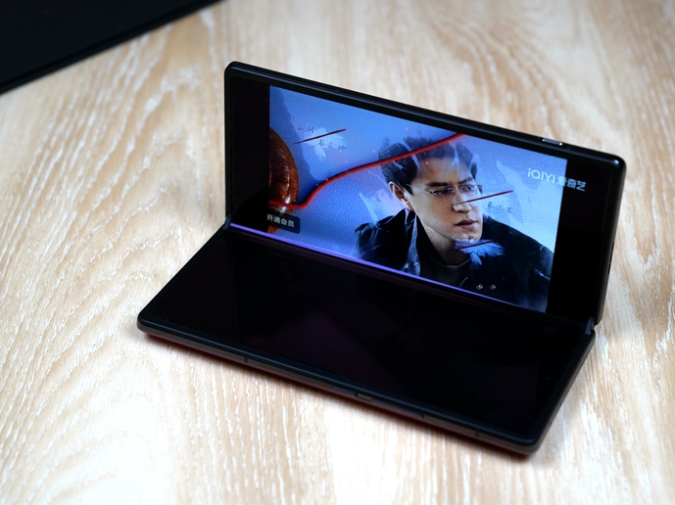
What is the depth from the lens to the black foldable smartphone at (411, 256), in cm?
56.8
